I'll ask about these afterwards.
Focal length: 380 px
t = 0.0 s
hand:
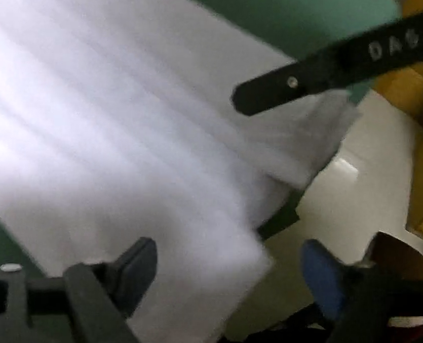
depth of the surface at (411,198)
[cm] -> 148.0 centimetres
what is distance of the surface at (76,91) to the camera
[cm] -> 22.4 centimetres
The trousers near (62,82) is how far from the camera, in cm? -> 22.5 centimetres
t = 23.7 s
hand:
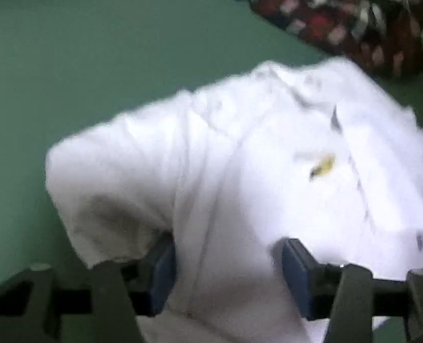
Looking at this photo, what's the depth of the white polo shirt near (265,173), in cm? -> 16.3 centimetres
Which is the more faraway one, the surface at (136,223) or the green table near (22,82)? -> the green table near (22,82)
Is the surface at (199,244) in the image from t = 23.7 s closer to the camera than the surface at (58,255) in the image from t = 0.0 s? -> yes
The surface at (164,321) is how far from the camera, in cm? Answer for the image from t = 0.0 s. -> 16.5 centimetres
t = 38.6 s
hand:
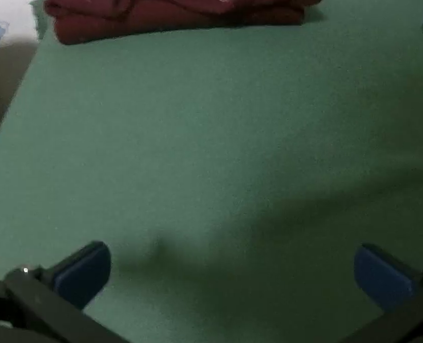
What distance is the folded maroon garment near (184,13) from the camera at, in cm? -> 32.6 centimetres
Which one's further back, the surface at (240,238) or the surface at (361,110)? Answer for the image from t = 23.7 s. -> the surface at (361,110)
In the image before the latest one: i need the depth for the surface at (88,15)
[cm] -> 31.0 centimetres
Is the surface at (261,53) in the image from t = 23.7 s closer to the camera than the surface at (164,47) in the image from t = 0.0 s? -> no
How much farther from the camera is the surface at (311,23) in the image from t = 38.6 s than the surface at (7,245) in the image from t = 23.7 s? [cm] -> 18.0 centimetres
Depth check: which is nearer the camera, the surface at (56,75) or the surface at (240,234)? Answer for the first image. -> the surface at (240,234)
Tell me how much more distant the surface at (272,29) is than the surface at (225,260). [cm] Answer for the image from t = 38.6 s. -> 13.5 centimetres
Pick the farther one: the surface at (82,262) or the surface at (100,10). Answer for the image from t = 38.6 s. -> the surface at (100,10)
